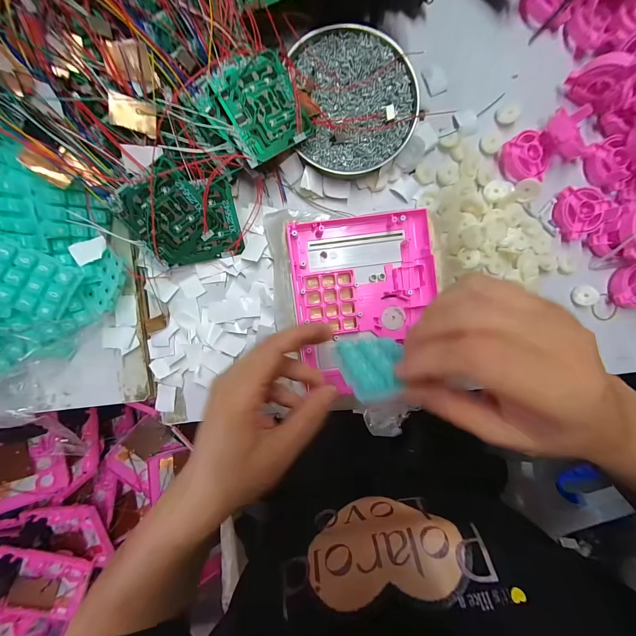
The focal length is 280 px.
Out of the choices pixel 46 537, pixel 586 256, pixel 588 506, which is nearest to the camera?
pixel 586 256

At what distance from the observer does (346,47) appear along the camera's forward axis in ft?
0.896

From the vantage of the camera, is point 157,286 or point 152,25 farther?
point 157,286

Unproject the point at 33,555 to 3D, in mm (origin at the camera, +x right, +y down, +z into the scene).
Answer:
(-533, 447, 531)

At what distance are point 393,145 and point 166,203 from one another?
0.744 feet

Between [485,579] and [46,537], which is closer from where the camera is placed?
[485,579]

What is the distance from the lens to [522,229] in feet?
0.995

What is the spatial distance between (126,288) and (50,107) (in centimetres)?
14.1

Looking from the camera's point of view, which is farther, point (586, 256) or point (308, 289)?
point (586, 256)

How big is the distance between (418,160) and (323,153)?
0.326 feet

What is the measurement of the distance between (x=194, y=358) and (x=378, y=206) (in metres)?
0.253

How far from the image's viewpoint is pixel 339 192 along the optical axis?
0.294 meters

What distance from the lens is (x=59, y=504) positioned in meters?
0.570

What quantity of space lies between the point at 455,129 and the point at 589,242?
194 millimetres

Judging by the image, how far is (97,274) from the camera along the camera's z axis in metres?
0.262

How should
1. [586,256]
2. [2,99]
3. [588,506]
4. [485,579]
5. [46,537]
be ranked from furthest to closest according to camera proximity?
[46,537]
[588,506]
[586,256]
[2,99]
[485,579]

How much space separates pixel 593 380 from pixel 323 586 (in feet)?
0.623

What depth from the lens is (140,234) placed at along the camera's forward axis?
25.5 centimetres

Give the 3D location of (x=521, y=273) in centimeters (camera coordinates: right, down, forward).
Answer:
(22.0, -4.8, 30.7)

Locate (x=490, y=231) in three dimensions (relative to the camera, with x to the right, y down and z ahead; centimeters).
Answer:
(17.6, -8.8, 28.8)

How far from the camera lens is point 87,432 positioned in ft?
1.919

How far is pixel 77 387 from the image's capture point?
288 mm

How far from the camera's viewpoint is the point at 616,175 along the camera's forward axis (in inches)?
11.33
